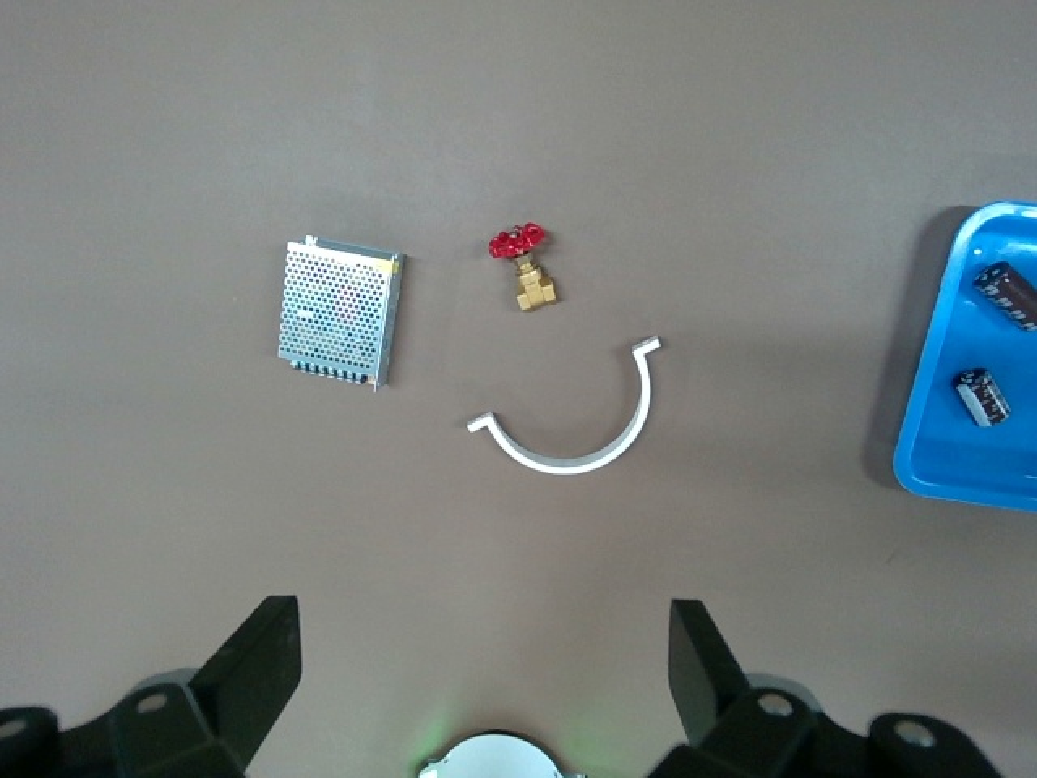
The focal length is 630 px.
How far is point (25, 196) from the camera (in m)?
0.621
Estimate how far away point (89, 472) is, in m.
0.685
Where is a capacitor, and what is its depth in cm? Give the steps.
Position in the image: (977, 389)
Edge pixels: (966, 369), (997, 422)
Size in the image = √((997 − 966)² + (422 − 369)²) = 61 px
Real size ≈ 5.4 cm
Depth = focal length × real size ÷ size in the image = 630 × 5.4 ÷ 61 = 55.8 cm
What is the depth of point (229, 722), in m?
0.117
